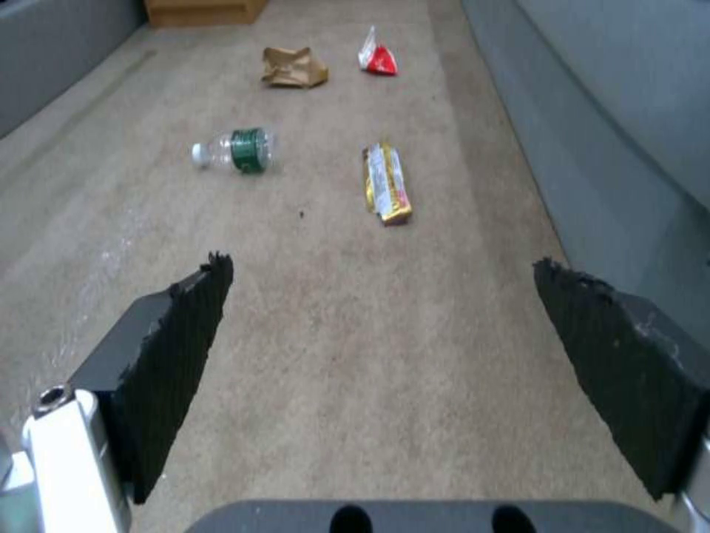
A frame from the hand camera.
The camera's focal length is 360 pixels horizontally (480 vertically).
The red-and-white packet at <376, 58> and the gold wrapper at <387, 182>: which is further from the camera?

the red-and-white packet

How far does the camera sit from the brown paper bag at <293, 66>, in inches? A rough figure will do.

38 in

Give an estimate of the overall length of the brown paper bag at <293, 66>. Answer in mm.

170 mm

